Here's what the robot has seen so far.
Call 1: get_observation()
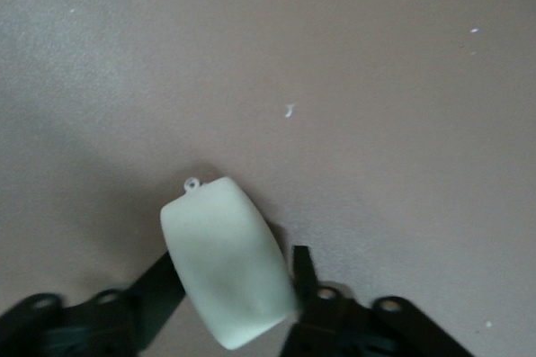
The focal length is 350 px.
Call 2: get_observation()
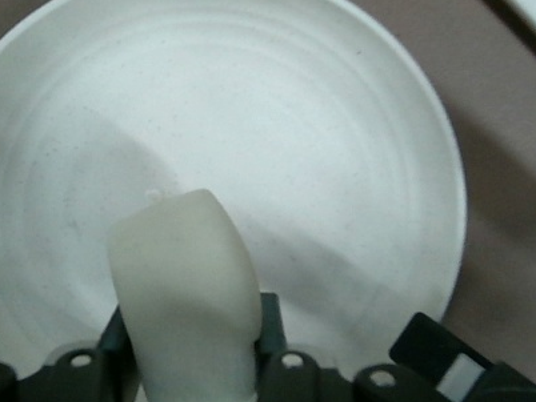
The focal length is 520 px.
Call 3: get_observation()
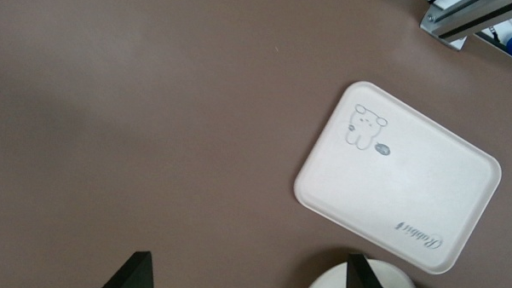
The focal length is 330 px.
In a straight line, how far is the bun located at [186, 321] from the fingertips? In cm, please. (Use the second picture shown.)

3.9 centimeters

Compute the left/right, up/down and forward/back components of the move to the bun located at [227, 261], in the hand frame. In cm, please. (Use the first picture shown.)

left 0.1 centimeters, then up 2.3 centimeters, then back 3.7 centimeters

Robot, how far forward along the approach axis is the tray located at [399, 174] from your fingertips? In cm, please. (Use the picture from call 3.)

37.3 centimeters

